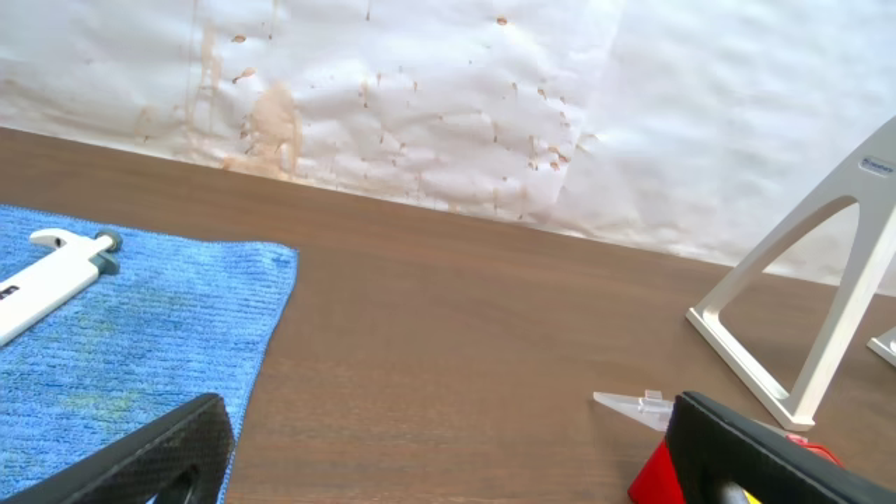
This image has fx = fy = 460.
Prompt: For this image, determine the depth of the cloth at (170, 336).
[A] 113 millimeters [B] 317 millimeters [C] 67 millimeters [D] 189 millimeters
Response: B

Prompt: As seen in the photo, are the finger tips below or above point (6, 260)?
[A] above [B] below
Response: B

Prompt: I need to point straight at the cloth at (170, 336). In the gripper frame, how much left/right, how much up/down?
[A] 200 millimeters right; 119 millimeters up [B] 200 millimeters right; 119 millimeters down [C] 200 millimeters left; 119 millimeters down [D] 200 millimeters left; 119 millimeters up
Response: C

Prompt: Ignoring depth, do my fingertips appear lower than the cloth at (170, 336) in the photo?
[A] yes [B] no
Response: A

